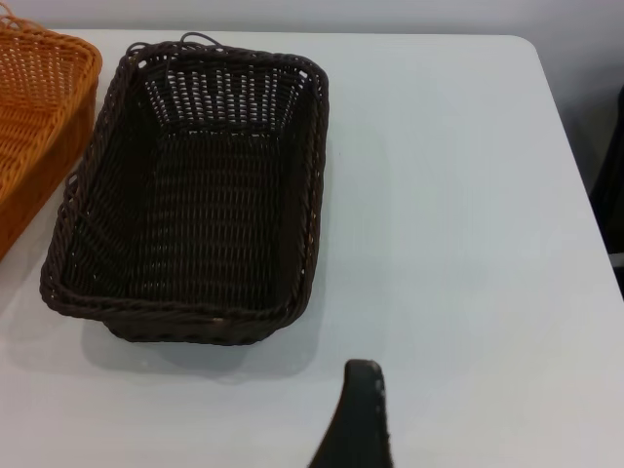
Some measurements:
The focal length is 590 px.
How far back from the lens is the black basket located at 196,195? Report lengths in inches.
23.0
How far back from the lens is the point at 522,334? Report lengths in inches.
20.4
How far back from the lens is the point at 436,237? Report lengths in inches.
22.5
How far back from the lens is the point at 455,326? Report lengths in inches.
20.5
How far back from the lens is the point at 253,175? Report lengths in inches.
23.6
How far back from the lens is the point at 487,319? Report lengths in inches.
20.7
